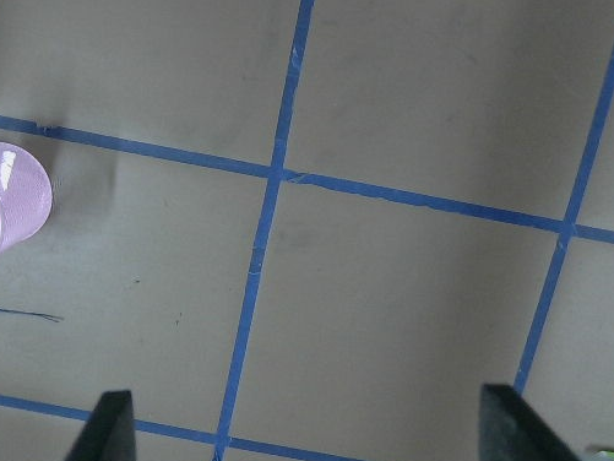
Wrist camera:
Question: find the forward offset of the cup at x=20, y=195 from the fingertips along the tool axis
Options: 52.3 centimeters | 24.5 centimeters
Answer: 24.5 centimeters

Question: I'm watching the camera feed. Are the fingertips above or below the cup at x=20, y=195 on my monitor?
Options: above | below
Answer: below

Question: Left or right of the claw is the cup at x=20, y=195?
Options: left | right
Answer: left

